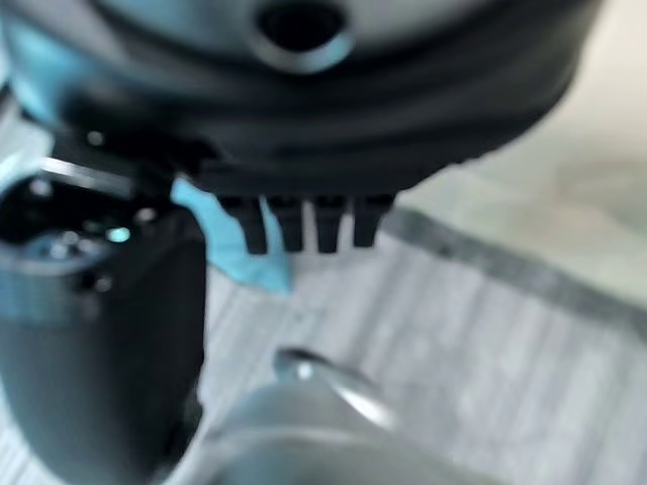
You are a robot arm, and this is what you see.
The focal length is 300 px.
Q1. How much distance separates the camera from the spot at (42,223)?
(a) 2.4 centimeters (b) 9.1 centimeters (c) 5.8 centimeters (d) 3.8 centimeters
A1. c

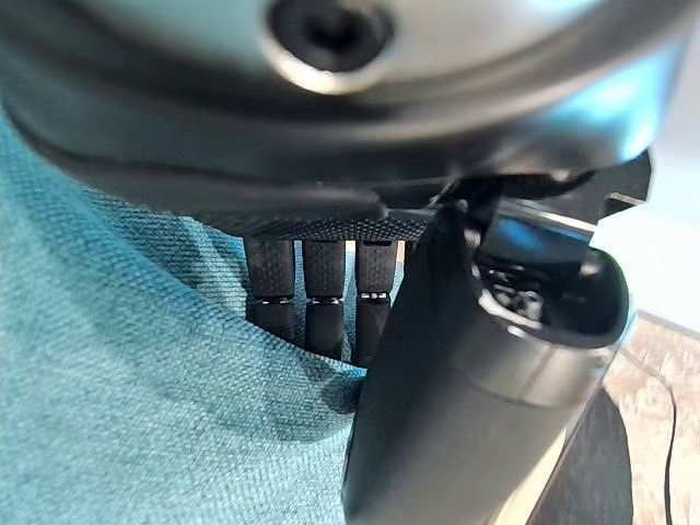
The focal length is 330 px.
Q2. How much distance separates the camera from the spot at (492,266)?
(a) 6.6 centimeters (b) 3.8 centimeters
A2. a

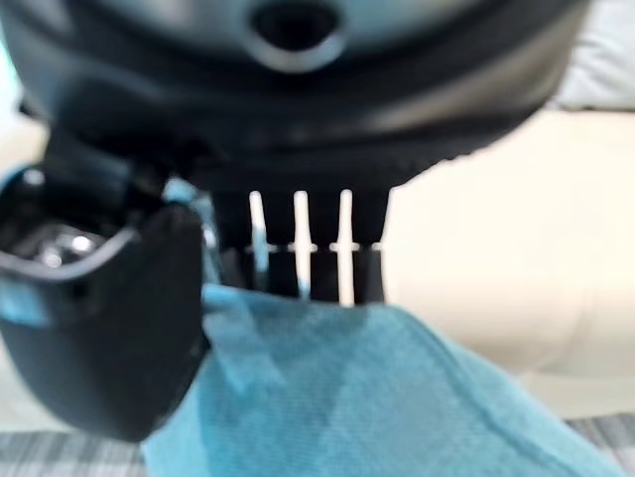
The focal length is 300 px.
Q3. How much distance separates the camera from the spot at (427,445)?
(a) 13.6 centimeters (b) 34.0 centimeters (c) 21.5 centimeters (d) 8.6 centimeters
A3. d

